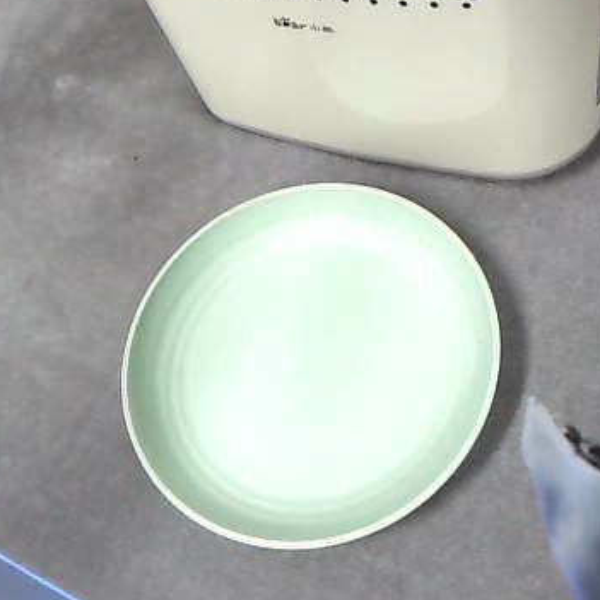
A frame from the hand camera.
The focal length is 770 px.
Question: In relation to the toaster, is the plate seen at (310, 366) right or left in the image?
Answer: left

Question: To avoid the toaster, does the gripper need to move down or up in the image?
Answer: down

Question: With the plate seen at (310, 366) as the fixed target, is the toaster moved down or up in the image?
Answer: down

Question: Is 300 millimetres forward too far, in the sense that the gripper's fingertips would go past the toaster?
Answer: yes

